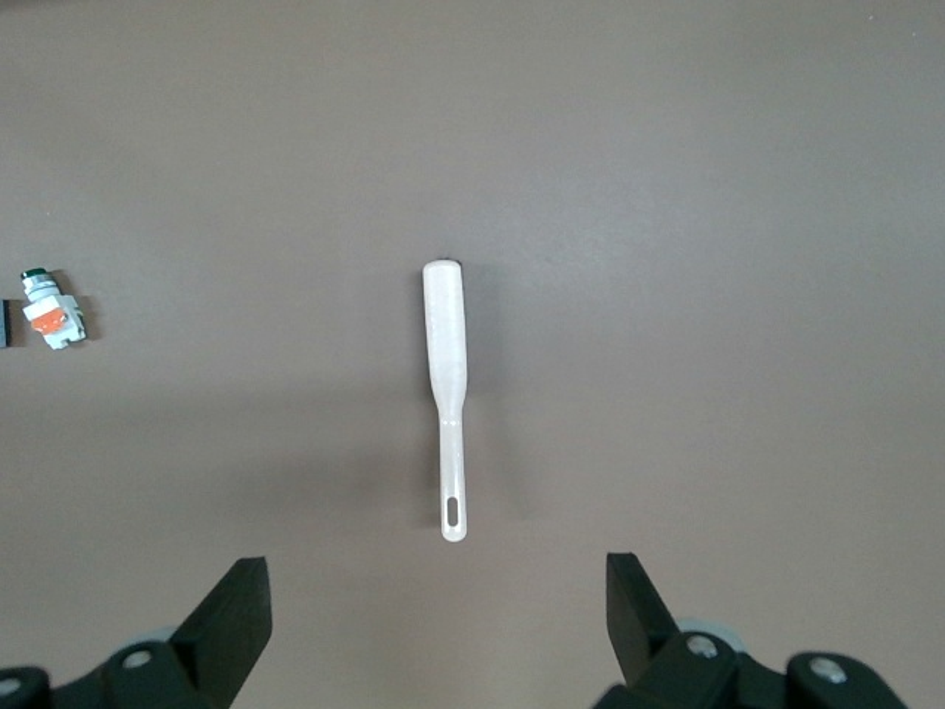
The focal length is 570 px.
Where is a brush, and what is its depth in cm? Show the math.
Pixel: (448, 398)
Endpoints: (441, 260), (456, 540)
Span in pixels = sqrt((456 - 441)^2 + (540 - 260)^2) = 280 px
True span ≈ 27.4 cm
Distance = focal length * true span / span in pixels = 570 * 27.4 / 280 = 55.8 cm
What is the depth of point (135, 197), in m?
0.605
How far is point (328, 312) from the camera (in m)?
0.617
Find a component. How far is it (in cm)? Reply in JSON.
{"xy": [47, 313], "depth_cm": 58.8}
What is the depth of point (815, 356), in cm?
62.0
